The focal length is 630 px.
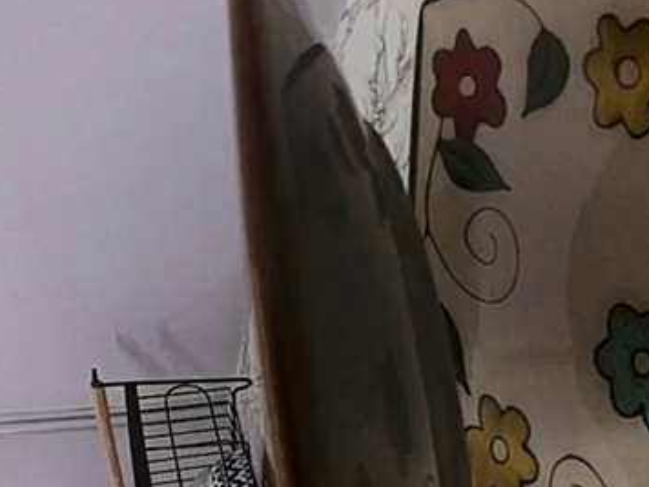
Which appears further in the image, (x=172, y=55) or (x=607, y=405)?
(x=172, y=55)

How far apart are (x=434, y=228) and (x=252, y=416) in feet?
1.923

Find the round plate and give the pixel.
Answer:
[327,316]

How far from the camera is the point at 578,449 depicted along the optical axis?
17.9 cm

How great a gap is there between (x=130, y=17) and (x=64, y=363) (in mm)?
573

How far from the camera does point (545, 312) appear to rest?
0.193 m

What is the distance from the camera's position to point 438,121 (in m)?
0.240

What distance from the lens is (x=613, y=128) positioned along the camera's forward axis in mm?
158

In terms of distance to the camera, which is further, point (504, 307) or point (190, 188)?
point (190, 188)

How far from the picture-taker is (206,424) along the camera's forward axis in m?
0.855

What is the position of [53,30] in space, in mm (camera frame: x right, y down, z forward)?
(-185, -139, 380)

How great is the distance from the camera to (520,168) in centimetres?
20.0

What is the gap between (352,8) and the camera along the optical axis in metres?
0.371

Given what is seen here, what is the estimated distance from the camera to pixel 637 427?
15.6 cm

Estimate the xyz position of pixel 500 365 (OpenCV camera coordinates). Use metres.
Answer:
(0.063, 0.045, 0.219)

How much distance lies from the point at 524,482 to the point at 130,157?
408 millimetres

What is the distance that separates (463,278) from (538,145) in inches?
2.61

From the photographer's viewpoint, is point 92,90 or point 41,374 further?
point 41,374
